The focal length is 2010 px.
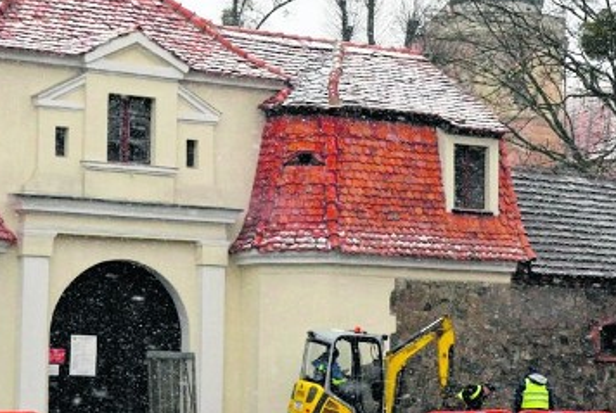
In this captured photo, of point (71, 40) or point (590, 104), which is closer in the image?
point (71, 40)

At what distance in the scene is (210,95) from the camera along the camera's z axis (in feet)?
117

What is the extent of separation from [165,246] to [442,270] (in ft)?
16.6

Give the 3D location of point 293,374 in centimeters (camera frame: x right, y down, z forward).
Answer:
(-25, 289, 3488)

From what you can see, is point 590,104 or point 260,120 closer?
point 260,120

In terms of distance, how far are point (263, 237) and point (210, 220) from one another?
98cm

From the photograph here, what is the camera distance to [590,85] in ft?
186

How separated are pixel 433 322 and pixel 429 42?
28433 millimetres

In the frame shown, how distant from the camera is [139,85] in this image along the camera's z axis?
113 ft

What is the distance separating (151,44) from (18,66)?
238cm

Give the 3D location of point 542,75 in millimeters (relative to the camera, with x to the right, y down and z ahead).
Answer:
(6750, -3785, 57769)

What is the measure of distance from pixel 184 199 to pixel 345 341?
4.05 meters

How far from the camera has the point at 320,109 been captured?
117ft

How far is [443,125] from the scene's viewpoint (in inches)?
1453

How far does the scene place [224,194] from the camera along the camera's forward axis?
35.6 meters

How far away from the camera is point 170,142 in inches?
1371

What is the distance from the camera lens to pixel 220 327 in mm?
35122

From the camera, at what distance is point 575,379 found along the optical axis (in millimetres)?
37667

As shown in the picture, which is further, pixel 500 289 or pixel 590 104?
pixel 590 104

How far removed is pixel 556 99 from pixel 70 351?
3522 cm

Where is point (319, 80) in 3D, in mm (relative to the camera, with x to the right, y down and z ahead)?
(203, -2291, 36530)
